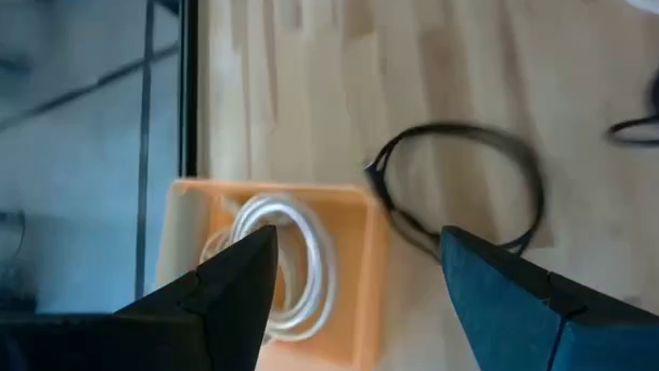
Okay, pixel [47, 202] versus pixel [162, 186]: which one's closer to the camera? Pixel [162, 186]
Measure the straight-line distance from pixel [44, 99] to pixel [162, 186]. 154 cm
what depth is pixel [164, 329] at 5 cm
Checking: how far is pixel [8, 259] from my camera right now? 236 cm
